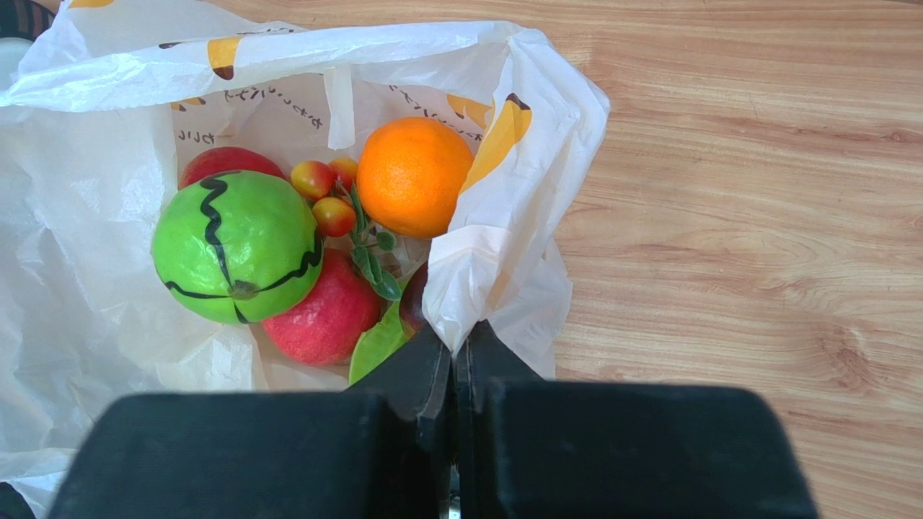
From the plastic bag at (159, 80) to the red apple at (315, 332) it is 6.4 inches.
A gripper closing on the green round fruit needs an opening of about 3.0 inches.
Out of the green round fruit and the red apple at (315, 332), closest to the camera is the green round fruit.
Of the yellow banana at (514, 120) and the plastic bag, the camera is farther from the plastic bag.
